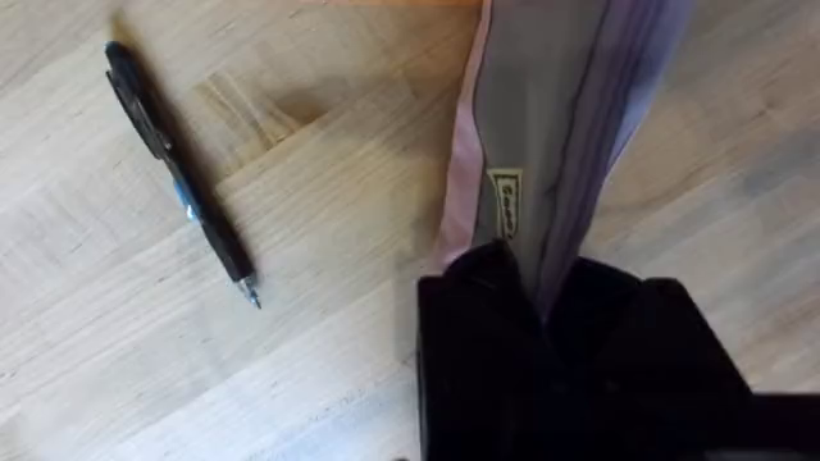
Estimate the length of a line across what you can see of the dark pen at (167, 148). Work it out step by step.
Physical size ≈ 14.7 cm
Edge pixels: (109, 44), (256, 306)
Size in pixels = √((256 − 109)² + (306 − 44)²) = 300 px
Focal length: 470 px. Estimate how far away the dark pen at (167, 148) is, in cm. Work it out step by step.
Distance from the camera = focal length × physical size ÷ size in pixels = 470 × 14.7 ÷ 300 = 23.0 cm
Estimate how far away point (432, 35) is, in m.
0.236
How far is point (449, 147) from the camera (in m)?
0.246
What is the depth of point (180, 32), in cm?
23.2
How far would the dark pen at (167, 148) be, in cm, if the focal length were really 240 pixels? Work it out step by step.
Distance from the camera = focal length × physical size ÷ size in pixels = 240 × 14.7 ÷ 300 = 11.8 cm
